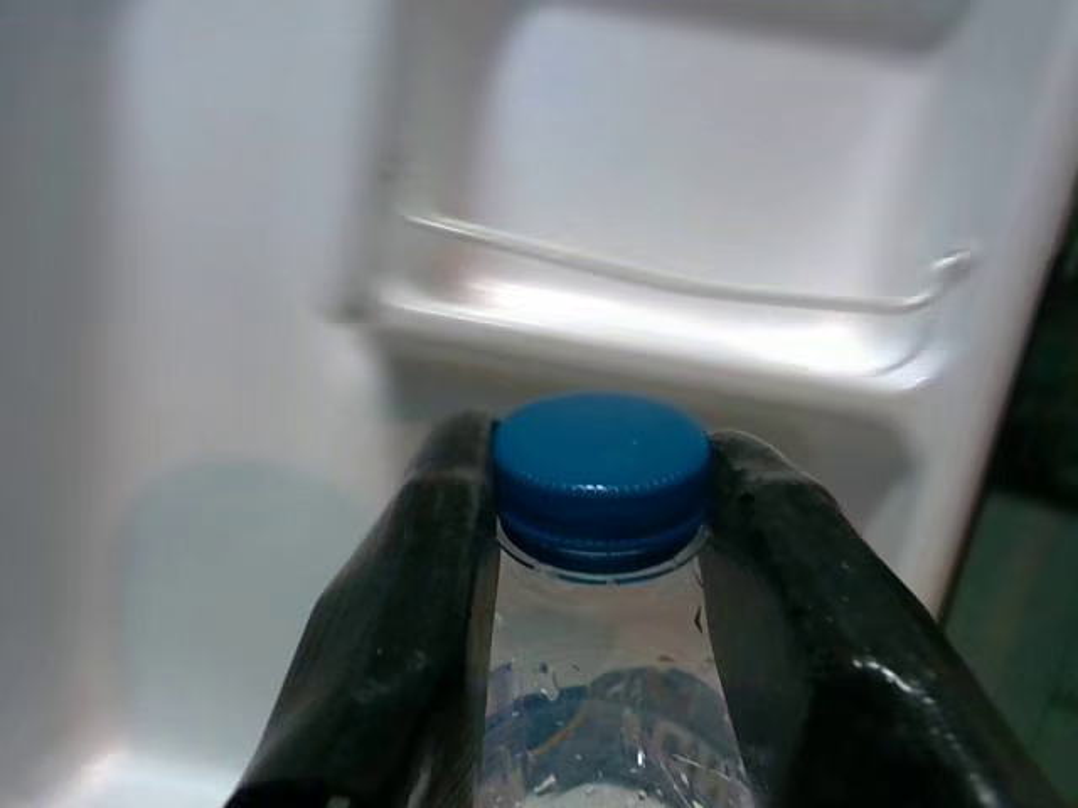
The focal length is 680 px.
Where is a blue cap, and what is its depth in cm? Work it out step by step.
Pixel: (600, 472)
Endpoints: (496, 483), (708, 483)
Size in the image = 708 - 496 = 212 px
Actual size ~ 2.6 cm
Depth = focal length * actual size / size in the image = 680 * 2.6 / 212 = 8.3 cm
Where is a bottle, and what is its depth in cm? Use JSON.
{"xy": [593, 576], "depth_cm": 8.1}
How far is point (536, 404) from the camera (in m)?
0.097
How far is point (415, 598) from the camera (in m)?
0.060
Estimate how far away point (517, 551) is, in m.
0.083
